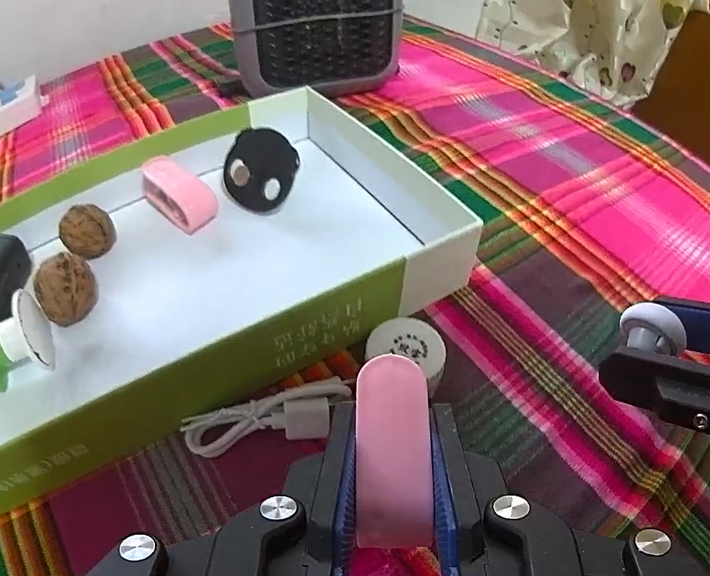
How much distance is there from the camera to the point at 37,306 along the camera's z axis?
16.2cm

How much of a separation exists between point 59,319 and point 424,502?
161 millimetres

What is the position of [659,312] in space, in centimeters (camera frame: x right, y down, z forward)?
(9.9, 0.8, 12.8)

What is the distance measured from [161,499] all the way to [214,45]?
44.7 cm

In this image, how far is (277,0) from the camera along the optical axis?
0.250 meters

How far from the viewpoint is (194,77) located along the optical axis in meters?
0.361

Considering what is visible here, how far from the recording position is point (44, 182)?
0.194m

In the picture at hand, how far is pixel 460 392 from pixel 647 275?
0.407ft

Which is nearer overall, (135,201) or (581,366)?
(581,366)

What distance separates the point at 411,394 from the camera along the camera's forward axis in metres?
0.108

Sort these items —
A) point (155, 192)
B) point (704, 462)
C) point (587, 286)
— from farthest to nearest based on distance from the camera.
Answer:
point (155, 192) > point (587, 286) > point (704, 462)

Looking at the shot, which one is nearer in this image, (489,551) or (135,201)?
(489,551)

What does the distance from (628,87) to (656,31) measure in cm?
12.7

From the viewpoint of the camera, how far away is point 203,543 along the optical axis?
0.072 metres

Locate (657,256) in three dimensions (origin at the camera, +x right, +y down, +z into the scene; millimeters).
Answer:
(161, -18, 209)

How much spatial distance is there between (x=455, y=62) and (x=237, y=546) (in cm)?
41.7

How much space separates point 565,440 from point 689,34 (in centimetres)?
96.9

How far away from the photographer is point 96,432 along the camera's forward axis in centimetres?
12.3

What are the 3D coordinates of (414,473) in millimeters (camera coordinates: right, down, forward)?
(13, 42, 97)

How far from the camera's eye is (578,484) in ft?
0.437

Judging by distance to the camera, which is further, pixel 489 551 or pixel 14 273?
pixel 14 273

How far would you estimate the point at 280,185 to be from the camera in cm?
21.3

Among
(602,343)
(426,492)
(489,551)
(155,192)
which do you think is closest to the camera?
(489,551)
